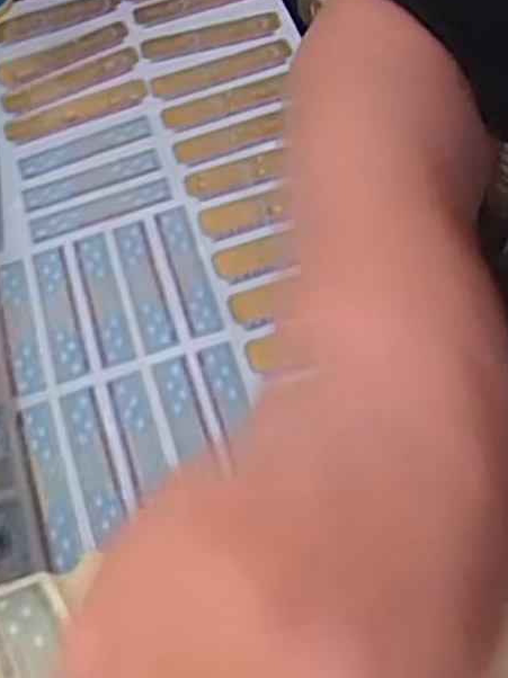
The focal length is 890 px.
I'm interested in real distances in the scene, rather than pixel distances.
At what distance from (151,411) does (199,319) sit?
5.5cm

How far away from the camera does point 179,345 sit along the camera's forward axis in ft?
1.508

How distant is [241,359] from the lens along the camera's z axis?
0.454 metres

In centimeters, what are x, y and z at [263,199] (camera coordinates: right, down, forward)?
(0.5, -7.9, 49.5)

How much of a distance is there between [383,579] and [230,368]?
287 mm

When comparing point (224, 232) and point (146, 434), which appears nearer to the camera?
point (146, 434)

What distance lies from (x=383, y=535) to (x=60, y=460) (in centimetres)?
29.0

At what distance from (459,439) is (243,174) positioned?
0.335m

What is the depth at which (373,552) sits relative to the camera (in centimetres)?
17.2

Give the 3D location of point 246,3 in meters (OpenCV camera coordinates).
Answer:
(-0.005, -0.229, 0.579)

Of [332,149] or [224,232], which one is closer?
[332,149]

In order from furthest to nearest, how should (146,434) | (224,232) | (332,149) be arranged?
(224,232) → (146,434) → (332,149)

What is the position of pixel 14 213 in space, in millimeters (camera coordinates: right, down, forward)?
(-141, -74, 512)

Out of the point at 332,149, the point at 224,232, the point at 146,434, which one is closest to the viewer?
the point at 332,149

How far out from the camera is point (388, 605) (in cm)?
16.6

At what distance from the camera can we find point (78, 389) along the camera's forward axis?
0.454 metres

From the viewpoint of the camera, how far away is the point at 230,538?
175 mm

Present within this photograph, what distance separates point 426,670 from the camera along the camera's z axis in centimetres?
16.1

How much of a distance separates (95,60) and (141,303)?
0.197 m

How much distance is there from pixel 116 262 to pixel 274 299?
0.091 metres

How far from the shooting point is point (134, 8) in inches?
23.01

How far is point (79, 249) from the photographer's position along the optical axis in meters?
0.494
